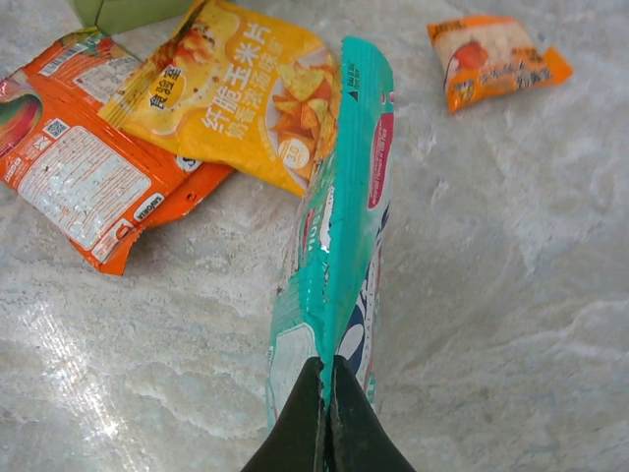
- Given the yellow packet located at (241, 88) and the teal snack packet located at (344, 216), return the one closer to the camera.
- The teal snack packet is closer.
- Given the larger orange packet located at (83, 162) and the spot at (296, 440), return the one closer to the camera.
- The spot at (296, 440) is closer.
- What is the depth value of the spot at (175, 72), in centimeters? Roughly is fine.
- The depth is 25 centimeters.
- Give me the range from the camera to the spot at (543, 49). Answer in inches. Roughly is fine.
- Roughly 13 inches from the viewpoint.
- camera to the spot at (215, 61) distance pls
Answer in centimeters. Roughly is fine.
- Its depth is about 26 centimeters.
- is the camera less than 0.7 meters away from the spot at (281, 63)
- yes
